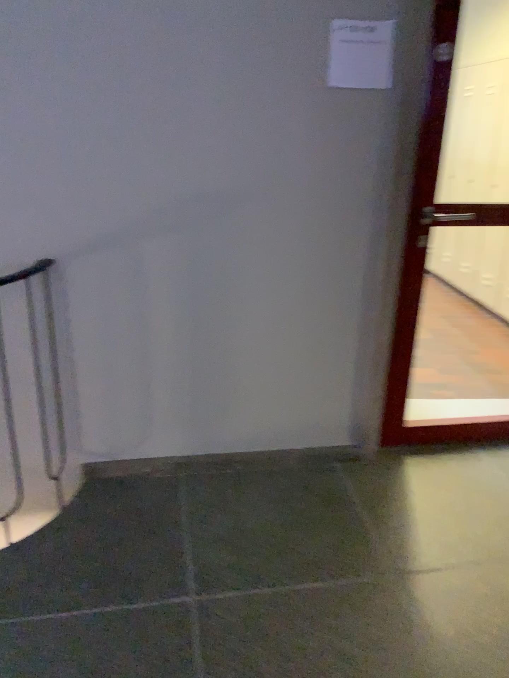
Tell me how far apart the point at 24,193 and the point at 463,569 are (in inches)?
76.8

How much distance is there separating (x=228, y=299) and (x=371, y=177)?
702 millimetres

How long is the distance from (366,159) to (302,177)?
0.25 metres

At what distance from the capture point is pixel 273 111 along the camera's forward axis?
1.95 meters

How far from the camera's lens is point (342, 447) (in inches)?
97.5

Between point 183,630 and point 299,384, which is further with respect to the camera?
point 299,384

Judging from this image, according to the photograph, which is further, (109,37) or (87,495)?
(87,495)

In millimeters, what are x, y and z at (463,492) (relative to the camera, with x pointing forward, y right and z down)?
(2281, 853, 653)

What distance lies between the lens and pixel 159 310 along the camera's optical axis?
2.14m

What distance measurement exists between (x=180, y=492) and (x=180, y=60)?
1565mm

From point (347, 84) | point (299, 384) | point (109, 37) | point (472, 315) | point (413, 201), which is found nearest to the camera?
point (109, 37)

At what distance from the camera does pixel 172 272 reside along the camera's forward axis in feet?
6.88

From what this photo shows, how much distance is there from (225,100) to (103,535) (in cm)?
156

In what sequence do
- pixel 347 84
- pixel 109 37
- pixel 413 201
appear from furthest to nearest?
pixel 413 201
pixel 347 84
pixel 109 37

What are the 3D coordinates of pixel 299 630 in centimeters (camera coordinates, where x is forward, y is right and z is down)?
(163, 13, 87)

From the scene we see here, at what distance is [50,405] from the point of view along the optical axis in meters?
2.19

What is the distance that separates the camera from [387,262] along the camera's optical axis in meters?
2.22

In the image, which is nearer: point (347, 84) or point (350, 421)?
point (347, 84)

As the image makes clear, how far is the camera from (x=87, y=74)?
1.81 meters

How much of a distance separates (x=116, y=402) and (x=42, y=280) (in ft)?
1.83

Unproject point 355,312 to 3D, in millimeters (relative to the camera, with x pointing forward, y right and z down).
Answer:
(2279, 412, -77)

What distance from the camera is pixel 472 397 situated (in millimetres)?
3088

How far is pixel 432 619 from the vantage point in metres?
1.68
